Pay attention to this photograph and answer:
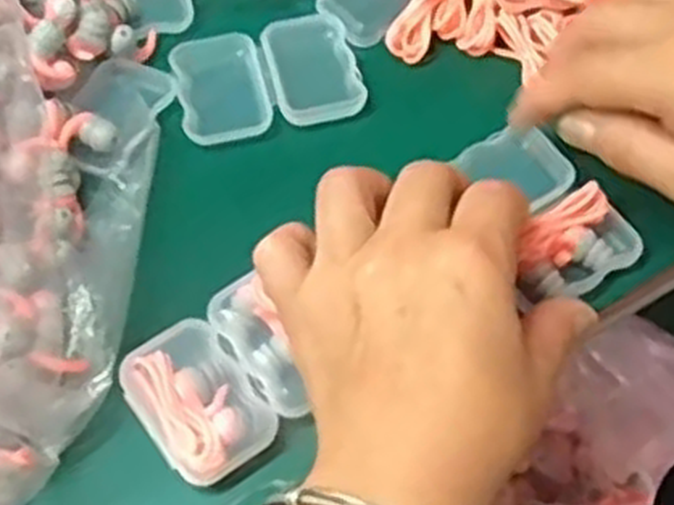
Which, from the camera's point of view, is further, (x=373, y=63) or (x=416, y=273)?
(x=373, y=63)

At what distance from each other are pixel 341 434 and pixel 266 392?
0.058 meters

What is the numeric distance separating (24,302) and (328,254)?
113 millimetres

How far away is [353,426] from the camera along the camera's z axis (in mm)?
283

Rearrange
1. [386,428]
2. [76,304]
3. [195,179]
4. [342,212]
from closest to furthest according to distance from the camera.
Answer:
[386,428] → [342,212] → [76,304] → [195,179]

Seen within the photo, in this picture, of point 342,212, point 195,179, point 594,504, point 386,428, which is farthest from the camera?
point 594,504

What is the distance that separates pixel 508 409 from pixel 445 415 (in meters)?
0.020

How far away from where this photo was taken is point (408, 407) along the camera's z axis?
0.914 feet

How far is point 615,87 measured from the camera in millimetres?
327

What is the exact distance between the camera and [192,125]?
15.94 inches

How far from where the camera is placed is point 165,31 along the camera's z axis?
437 mm

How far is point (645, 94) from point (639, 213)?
0.061m

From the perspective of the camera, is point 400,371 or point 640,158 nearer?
point 400,371

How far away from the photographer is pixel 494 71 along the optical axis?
423 millimetres

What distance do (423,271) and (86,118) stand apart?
171 millimetres

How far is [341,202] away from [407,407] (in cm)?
7.7

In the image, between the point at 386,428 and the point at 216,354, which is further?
the point at 216,354

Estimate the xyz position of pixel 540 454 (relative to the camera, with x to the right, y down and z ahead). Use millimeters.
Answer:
(169, 167, 814)

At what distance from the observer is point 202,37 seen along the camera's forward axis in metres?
0.440

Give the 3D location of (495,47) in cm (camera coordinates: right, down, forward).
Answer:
(6.9, -8.9, 42.6)

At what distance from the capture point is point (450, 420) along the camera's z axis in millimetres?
274

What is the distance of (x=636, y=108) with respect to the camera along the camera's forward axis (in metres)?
0.325

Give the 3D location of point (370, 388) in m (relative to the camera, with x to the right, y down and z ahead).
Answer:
(0.010, 0.039, 0.287)
